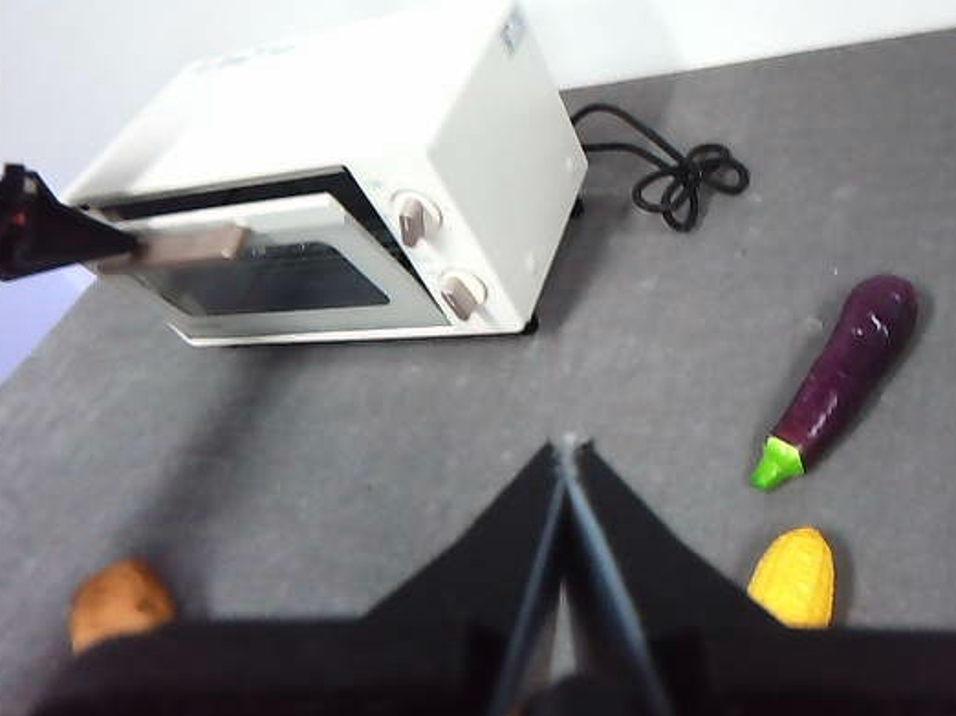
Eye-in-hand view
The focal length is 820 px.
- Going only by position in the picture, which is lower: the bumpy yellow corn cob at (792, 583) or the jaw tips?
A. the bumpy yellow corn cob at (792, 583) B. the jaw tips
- A. the bumpy yellow corn cob at (792, 583)
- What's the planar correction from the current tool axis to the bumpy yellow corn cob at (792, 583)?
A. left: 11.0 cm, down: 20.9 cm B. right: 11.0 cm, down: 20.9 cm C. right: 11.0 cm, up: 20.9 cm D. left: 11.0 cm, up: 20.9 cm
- B. right: 11.0 cm, down: 20.9 cm
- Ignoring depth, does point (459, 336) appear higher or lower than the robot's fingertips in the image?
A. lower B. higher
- B. higher
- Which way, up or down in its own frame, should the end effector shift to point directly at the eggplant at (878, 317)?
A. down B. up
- A. down
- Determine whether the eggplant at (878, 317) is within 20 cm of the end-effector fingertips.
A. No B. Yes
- A. No
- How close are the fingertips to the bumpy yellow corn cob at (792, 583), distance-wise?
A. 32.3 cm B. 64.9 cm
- A. 32.3 cm
